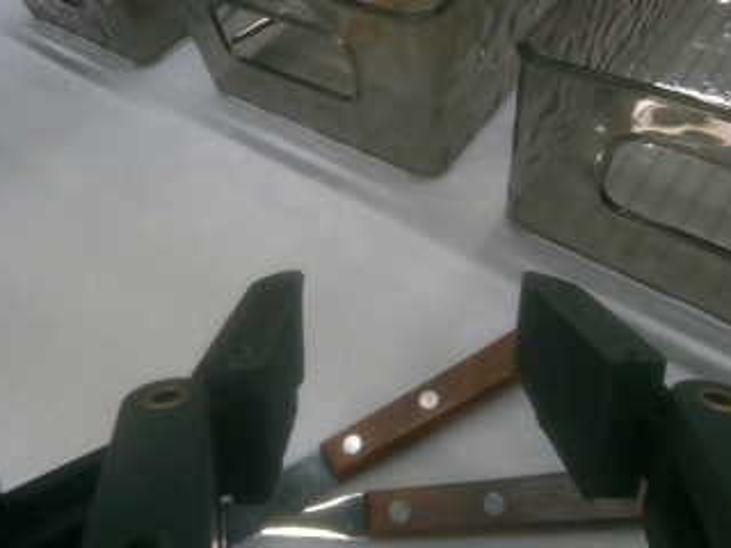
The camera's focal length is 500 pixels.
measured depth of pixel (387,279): 20 cm
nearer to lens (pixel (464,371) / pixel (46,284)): Pixel (464,371)
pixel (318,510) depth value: 15 cm
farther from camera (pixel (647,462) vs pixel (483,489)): Pixel (483,489)
